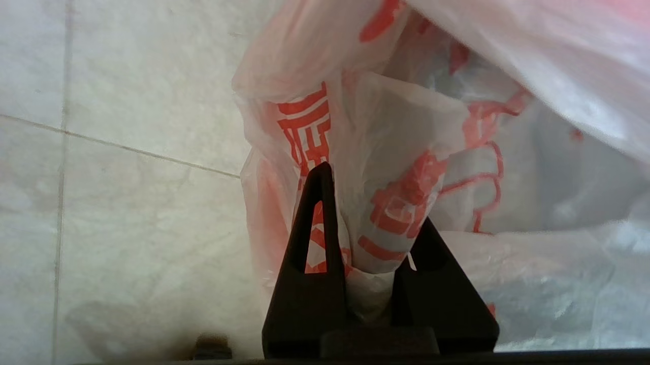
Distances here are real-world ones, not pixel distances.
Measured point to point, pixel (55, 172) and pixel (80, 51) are 12.8 cm apart.
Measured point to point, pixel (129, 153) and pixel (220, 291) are 21.5 cm apart.
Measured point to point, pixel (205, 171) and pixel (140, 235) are 11.4 cm apart.
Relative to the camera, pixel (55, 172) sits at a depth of 33.1 cm.
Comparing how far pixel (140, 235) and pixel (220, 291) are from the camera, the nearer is pixel (140, 235).
